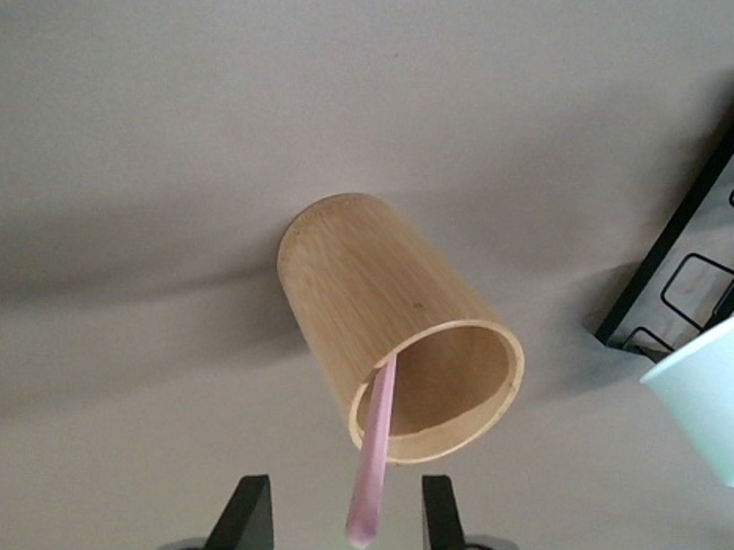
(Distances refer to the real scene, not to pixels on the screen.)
what is distance between the point at (24, 442) and the point at (381, 162)
Tell me briefly. Roughly 0.254 metres in a straight line.
please estimate depth for the point at (304, 21)
Answer in a sentence. I'd estimate 0.282 metres.
Which sits in front relative to the camera, the point at (503, 465) or the point at (24, 442)? Tell me briefly. Going with the point at (24, 442).
What distance is there between the point at (503, 465) and the point at (164, 247)? Answer in a sentence. I'd say 0.364 metres.
From the camera, how far is the point at (381, 162)? Tell me briefly. 0.334 metres.
